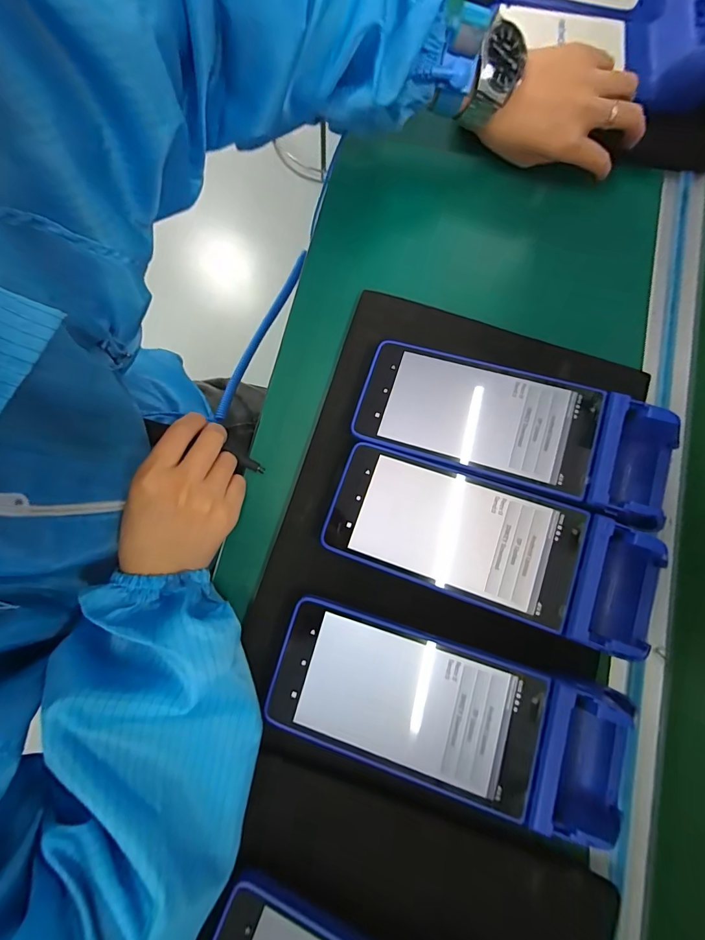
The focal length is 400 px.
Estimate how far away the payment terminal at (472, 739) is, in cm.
25.4
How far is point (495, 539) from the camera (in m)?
0.247
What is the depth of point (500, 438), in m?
0.261
